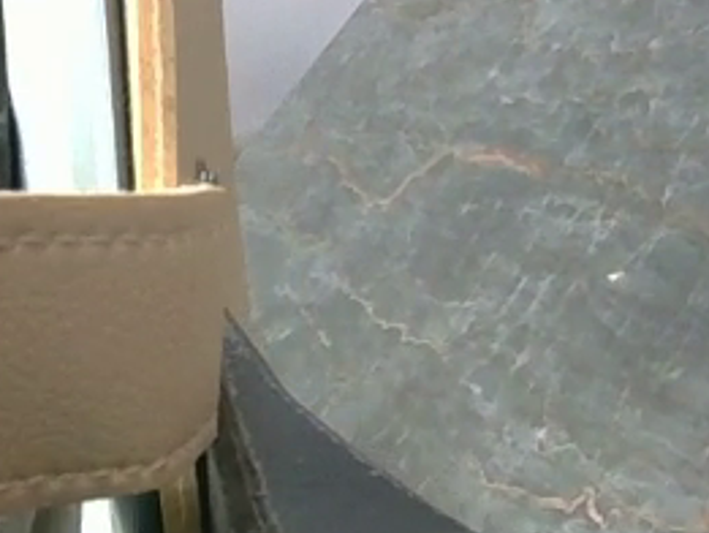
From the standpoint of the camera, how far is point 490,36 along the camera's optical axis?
1.886ft

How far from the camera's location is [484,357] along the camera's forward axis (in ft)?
1.473

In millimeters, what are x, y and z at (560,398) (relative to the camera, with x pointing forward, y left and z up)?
(405, -65, -42)

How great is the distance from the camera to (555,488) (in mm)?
384

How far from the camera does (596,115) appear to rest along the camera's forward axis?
18.69 inches

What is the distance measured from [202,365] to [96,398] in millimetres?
10

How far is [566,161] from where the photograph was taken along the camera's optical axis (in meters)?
0.473

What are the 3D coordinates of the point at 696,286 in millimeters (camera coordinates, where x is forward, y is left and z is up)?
(384, -102, -5)

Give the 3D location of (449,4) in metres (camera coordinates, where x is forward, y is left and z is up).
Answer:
(0.631, -0.048, 0.139)

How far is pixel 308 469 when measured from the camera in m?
0.093

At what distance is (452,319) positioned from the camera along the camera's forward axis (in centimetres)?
47.8

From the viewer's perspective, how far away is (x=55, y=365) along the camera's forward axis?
0.079 meters

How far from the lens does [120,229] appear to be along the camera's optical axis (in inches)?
3.23

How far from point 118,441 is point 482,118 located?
0.469 metres
